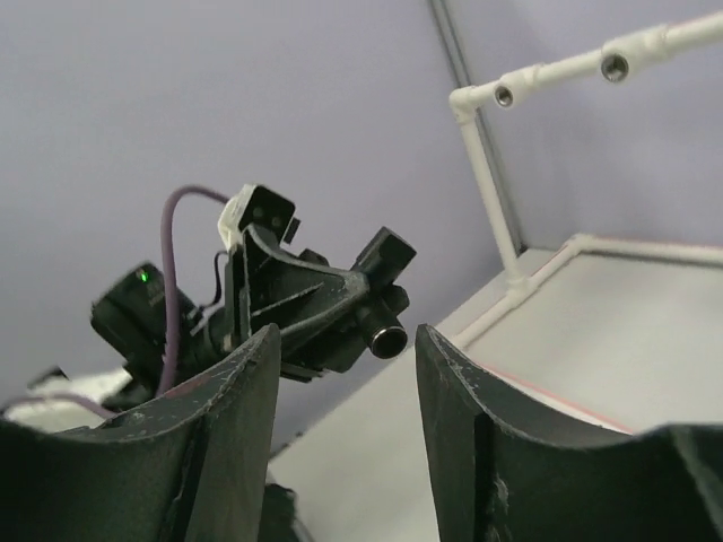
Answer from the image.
<question>I need to know which is nearer the camera, the point at column 556, row 82 or the point at column 93, row 400.
A) the point at column 556, row 82 B) the point at column 93, row 400</question>
<answer>B)</answer>
<question>quick q: the point at column 365, row 198 under 50 centimeters from the cam?
A) Yes B) No</question>
<answer>B)</answer>
<question>the point at column 194, row 391 vs the point at column 334, row 350, which is further away
A) the point at column 194, row 391 B) the point at column 334, row 350</question>
<answer>B)</answer>
<question>If I drew a straight line from the point at column 76, row 499 to the point at column 334, row 350, how long would it be?
A) 24 centimeters B) 12 centimeters</question>
<answer>A)</answer>
<question>Which is nearest the camera out of the point at column 480, row 340 and the point at column 76, row 499?
A) the point at column 480, row 340 B) the point at column 76, row 499</question>
<answer>B)</answer>
<question>Calculate the distance from the point at column 93, row 400 to the point at column 556, row 82.
A) 60 centimeters B) 42 centimeters</question>
<answer>A)</answer>
